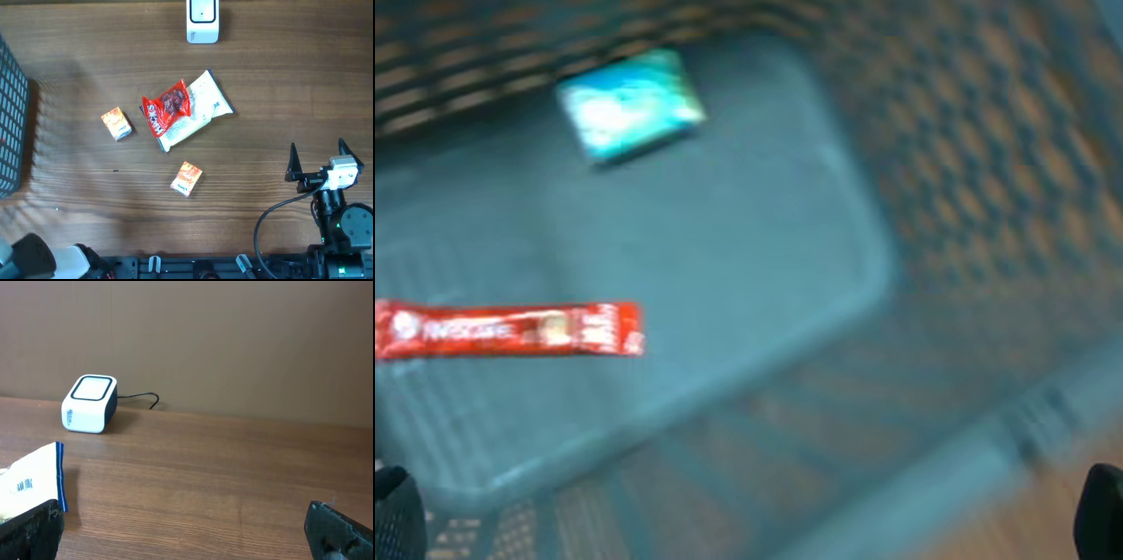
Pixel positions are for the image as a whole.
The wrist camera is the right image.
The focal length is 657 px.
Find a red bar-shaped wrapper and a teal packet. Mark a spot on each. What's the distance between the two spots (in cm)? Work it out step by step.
Red bar-shaped wrapper: at (500, 328), depth ≈ 39.7 cm
Teal packet: at (628, 103), depth ≈ 41.9 cm
Offset across the image ≈ 16.0 cm
Depth offset = 41.9 − 39.7 = 2.2 cm
Distance = √(offset across the image² + depth offset²) = √(16.0² + 2.2²) = 16.2 cm
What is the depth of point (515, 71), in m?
0.384
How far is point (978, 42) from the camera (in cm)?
34.5
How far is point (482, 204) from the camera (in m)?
0.410
